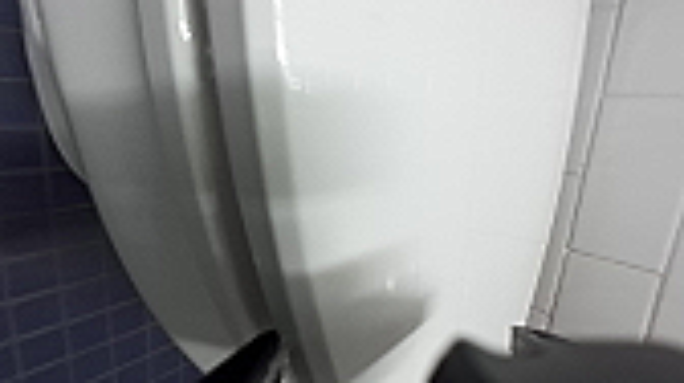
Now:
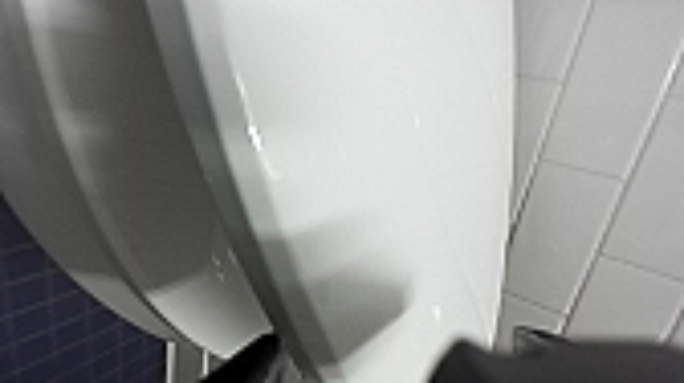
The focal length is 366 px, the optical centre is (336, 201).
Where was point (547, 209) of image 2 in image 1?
out of view
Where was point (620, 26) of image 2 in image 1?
out of view
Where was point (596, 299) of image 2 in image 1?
out of view
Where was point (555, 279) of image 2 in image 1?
out of view
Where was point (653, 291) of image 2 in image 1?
out of view
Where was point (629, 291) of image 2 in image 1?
out of view
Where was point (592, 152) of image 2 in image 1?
out of view
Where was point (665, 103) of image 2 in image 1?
out of view
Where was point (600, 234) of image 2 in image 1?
out of view
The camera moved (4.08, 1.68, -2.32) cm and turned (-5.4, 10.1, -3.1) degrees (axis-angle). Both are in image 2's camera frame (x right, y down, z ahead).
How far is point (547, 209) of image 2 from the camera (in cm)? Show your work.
In image 1: out of view, so can't triangulate
Depth by eye ≈ 41.1 cm
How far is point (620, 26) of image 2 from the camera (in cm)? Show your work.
In image 1: out of view, so can't triangulate
Depth by eye ≈ 35.8 cm
